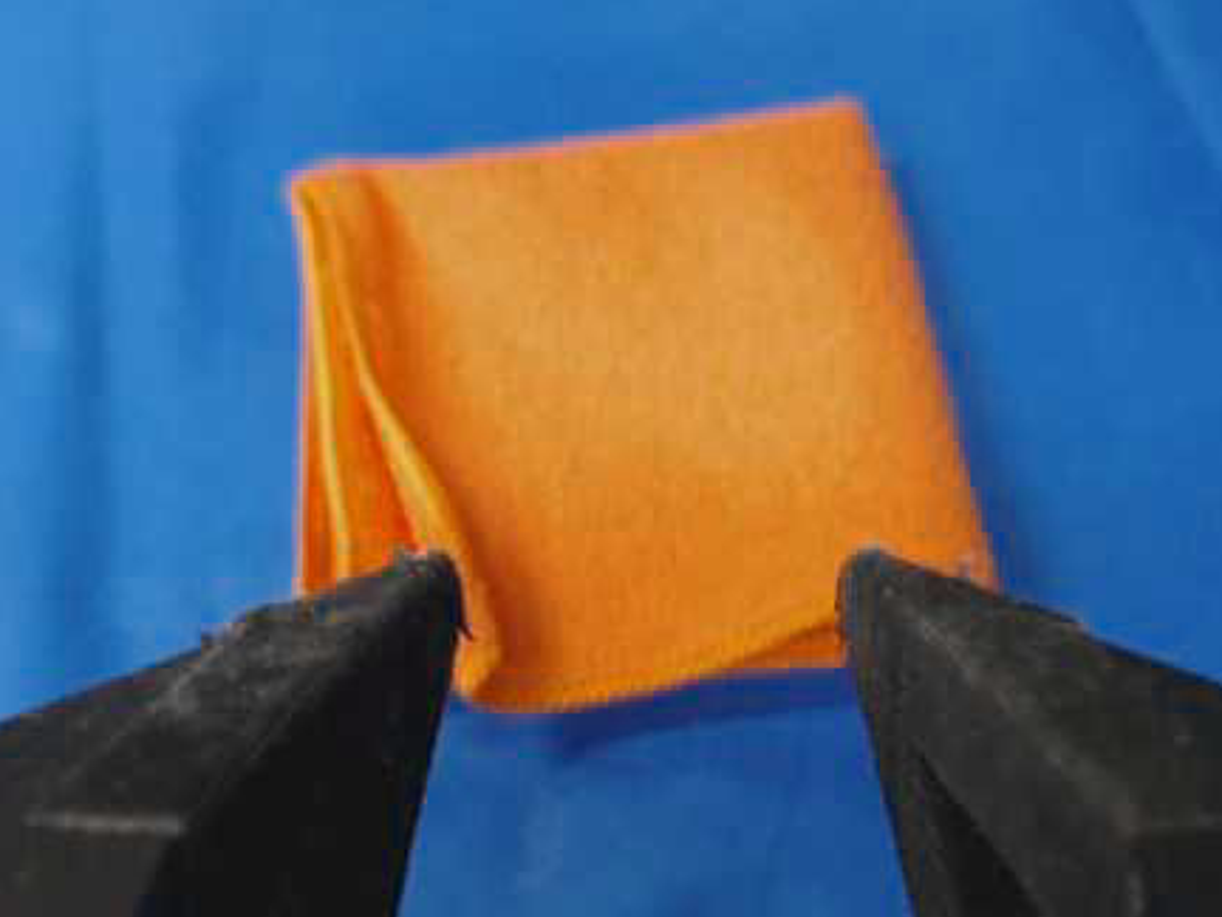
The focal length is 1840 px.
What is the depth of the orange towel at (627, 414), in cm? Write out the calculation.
Physical span ~ 14.1 cm
Endpoints: (305, 453), (945, 376)
Span in the image = sqrt((945 - 305)**2 + (453 - 376)**2) = 645 px
Distance from the camera = focal length * physical span / span in the image = 1840 * 14.1 / 645 = 40.2 cm
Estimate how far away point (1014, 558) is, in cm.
38.4
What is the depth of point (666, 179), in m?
0.434
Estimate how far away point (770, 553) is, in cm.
37.8
